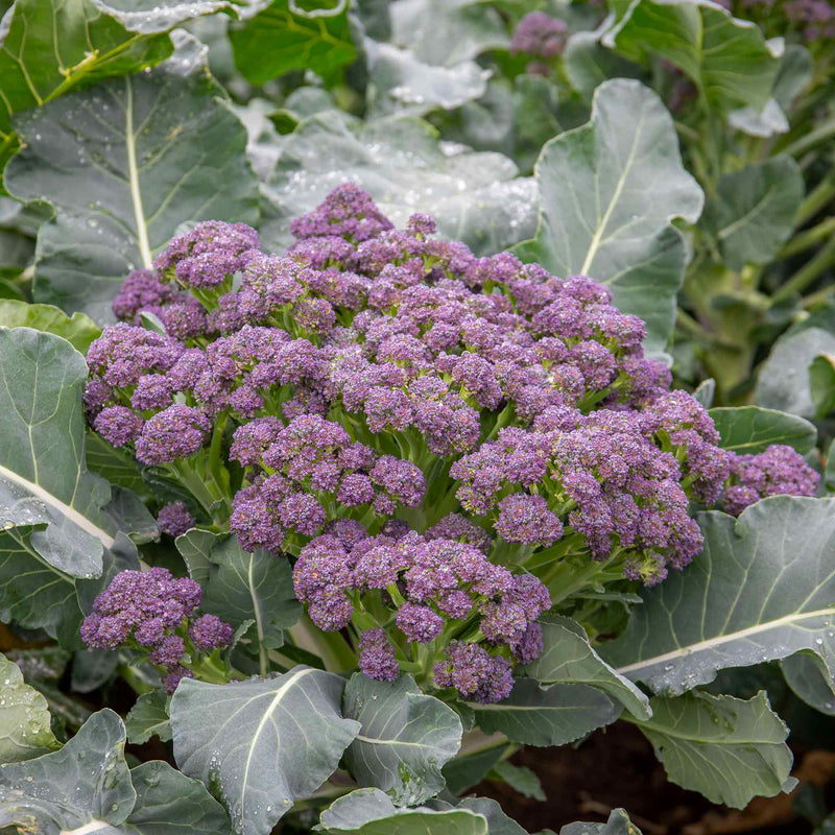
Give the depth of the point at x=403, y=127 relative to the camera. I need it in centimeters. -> Approx. 68.5 centimeters
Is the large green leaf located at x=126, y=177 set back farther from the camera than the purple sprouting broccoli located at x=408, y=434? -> Yes
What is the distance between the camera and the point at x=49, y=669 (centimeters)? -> Approx. 58.9 centimeters
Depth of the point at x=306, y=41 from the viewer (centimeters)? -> Approx. 72.4 centimeters
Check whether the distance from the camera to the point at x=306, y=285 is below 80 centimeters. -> Yes
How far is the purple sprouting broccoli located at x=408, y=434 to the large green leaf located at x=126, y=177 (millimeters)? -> Approx. 206 millimeters
